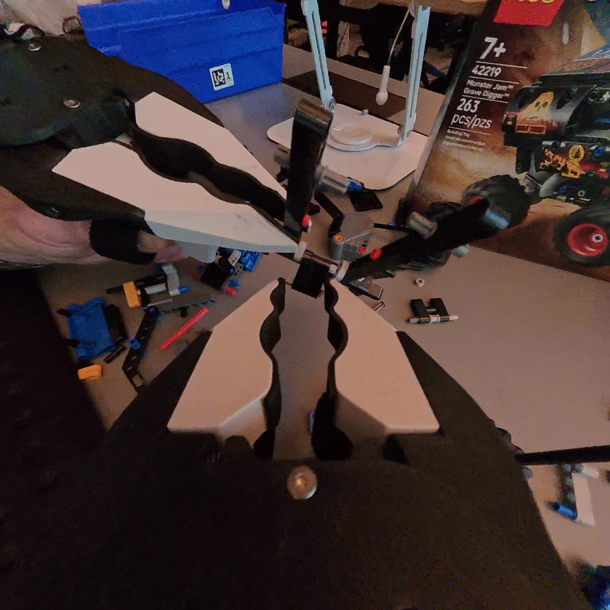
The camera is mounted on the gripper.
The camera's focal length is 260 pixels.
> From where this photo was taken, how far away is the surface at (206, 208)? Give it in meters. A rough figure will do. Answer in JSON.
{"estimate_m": 0.11}
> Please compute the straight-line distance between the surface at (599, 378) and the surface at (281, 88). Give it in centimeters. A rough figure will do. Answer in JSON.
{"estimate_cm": 63}
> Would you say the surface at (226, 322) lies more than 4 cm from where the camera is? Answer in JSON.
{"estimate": true}
